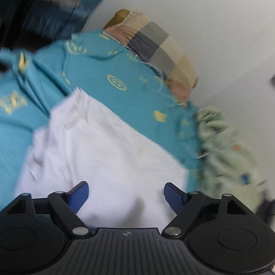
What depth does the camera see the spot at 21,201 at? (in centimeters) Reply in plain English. I'd say 7.1 centimeters.
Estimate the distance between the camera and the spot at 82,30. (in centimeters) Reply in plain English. Somewhere near 104.4 centimeters.
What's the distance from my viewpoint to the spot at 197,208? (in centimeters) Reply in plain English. 7.7 centimeters, roughly.
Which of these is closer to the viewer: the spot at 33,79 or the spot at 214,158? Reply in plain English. the spot at 33,79
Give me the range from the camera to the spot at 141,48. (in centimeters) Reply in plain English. I'd estimate 85.8 centimeters.
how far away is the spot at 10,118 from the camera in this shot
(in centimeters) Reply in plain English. About 18.8 centimeters from the camera.
